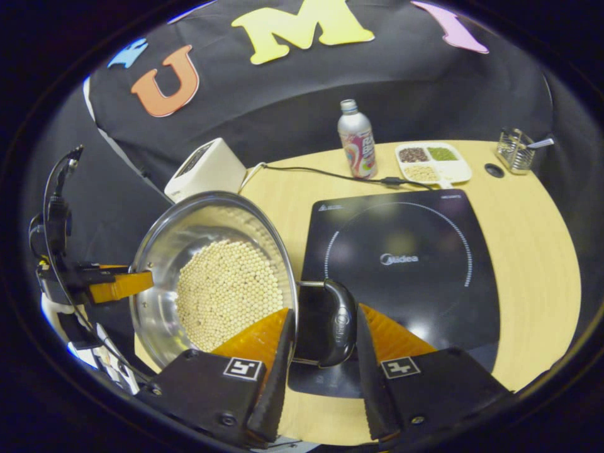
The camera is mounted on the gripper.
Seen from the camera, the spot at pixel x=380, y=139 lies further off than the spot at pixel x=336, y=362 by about four hundred forty-two millimetres.
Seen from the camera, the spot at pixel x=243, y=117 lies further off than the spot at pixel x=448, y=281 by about three hundred fifty-four millimetres.
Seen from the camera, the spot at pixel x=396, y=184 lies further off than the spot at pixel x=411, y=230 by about one hundred seven millimetres.
